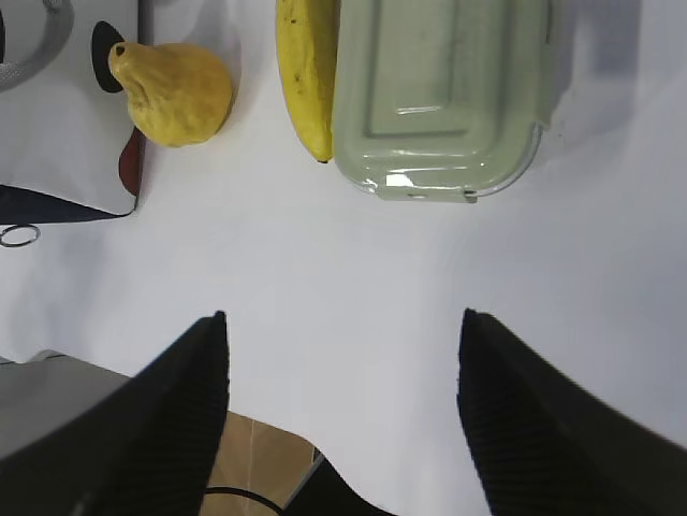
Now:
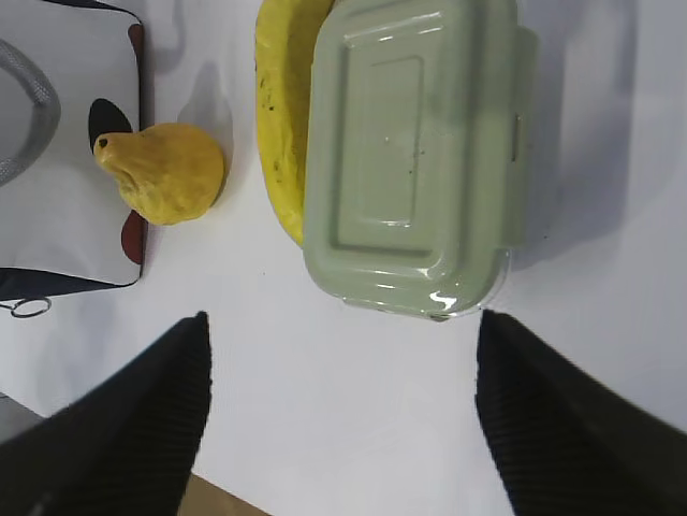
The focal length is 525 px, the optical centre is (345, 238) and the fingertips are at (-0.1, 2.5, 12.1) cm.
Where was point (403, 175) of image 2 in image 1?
[439, 63]
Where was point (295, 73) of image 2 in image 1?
out of view
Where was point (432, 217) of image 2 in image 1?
[468, 99]
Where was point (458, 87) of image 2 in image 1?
out of view
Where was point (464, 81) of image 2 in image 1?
out of view
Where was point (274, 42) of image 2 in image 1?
out of view
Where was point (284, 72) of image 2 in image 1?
out of view
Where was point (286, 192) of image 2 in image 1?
[306, 104]
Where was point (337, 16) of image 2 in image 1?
out of view
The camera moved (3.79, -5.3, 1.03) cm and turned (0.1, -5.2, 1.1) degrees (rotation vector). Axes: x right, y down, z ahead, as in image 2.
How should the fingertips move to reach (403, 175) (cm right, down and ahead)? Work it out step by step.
Match in image 1: (439, 63)
Lens distortion: small
Corrected for the turn = (439, 63) rotated by (-0.1, 5.2, -1.1) degrees = (486, 58)
Shift in y = 58 − 175 = -117 px
Pixels from centre = 58 − 238 = -180 px
Depth = (focal length × move down − pixels from centre × move ahead) / shift = (525 × (-5.3) − (-180) × 1.03) / (-117) = (-2782.5 − (-185.4)) / (-117) = -2597.1 / (-117) = 22.2 cm
Right of the camera = (x − centre x) × depth / focal length = (403 − 345) × 22.2 / 525 = 2.5 cm
Down from the camera = (y − centre y) × depth / focal length = (175 − 238) × 22.2 / 525 = -2.7 cm
Offset = (right, down, depth) − fingertips = (2.5, -2.7, 22.2) − (-0.1, 2.5, 12.1) = (2.6, -5.2, 10.1) cm
Between the fingers? no
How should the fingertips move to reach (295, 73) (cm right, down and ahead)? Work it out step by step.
Match in image 1: out of view, so can't triangulate
Depth by eye ≈ 30.9 cm
Right of the camera = (x − centre x) × depth / focal length = (295 − 345) × 30.9 / 525 = -2.9 cm
Down from the camera = (y − centre y) × depth / focal length = (73 − 238) × 30.9 / 525 = -9.7 cm
Offset = (right, down, depth) − fingertips = (-2.9, -9.7, 30.9) − (-0.1, 2.5, 12.1) = (-2.8, -12.2, 18.8) cm
Between the fingers? no
